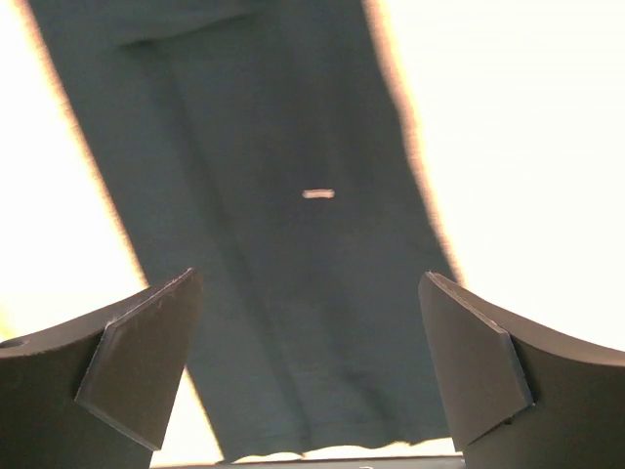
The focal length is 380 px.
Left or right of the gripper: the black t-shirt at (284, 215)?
left
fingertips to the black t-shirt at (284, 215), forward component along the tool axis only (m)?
0.140 m
